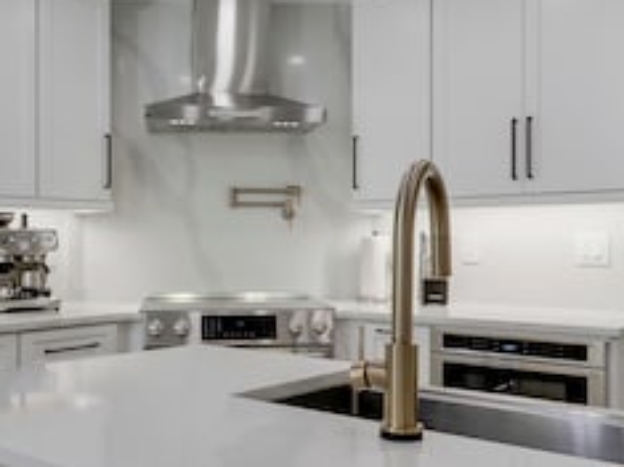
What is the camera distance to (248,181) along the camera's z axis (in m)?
4.09

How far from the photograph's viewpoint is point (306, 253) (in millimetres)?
4123

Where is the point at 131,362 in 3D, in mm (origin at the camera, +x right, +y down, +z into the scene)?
(-428, 303, 1834)

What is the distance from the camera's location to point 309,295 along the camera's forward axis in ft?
12.8

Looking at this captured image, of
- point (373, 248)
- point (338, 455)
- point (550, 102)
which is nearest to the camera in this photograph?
point (338, 455)

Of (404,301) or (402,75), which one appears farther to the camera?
(402,75)

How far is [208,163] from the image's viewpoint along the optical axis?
4040mm

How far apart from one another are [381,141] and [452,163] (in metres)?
0.37

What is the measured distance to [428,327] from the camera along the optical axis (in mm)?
3278

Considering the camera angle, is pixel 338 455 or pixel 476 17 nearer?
pixel 338 455

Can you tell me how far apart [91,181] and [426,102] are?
1.53 m

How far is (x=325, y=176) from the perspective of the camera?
414 cm

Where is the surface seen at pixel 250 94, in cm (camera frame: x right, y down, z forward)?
(-31, -66, 383)

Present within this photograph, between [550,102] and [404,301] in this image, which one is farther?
[550,102]

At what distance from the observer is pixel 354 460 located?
3.50ft

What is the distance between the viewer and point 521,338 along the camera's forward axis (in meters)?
3.14

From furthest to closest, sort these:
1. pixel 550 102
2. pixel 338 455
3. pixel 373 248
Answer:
pixel 373 248
pixel 550 102
pixel 338 455

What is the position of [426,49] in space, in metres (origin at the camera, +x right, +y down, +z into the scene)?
(0.47, -0.80, 3.64)

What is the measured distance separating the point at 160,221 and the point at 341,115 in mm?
1050

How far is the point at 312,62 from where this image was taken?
13.4 feet

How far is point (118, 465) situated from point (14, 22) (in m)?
2.72

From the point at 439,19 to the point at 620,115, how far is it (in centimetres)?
87

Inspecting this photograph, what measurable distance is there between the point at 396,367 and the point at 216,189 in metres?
2.98
